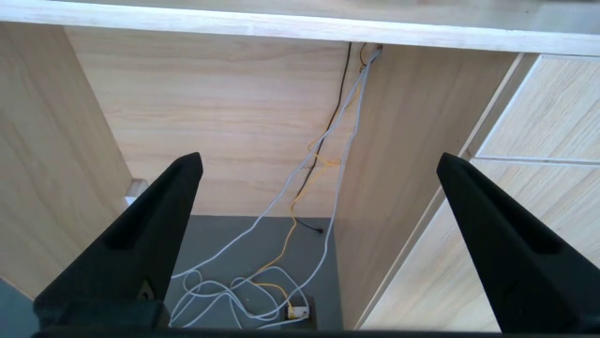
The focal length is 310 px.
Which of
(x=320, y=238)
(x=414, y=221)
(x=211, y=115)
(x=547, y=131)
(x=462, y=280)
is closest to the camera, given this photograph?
(x=547, y=131)

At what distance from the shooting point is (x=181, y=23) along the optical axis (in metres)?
0.209

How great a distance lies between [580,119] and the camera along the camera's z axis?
0.974 feet

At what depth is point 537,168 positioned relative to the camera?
13.71 inches

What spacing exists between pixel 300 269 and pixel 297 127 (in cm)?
54.5

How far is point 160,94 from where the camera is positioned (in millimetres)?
923

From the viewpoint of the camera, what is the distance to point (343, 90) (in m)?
0.901

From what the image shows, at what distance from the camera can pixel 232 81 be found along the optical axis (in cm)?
89.2

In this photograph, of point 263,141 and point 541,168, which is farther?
point 263,141

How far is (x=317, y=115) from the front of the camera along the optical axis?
0.973 metres

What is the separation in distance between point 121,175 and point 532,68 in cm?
115.5

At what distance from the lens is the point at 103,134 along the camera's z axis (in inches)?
37.98

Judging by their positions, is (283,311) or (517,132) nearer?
(517,132)

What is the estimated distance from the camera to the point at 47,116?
0.743 metres

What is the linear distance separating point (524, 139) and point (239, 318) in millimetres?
1033

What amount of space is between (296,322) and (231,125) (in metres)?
0.702

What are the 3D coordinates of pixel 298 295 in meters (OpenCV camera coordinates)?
(-0.014, 0.423, 1.142)

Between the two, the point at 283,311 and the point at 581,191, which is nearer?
the point at 581,191

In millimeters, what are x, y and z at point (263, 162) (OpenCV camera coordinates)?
(-136, -52, 1123)

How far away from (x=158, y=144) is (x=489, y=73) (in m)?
0.997

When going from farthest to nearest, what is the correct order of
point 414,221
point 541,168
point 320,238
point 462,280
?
point 320,238 → point 462,280 → point 414,221 → point 541,168

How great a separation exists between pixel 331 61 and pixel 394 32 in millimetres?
669

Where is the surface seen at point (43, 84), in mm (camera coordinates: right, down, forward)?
(-599, -218, 727)
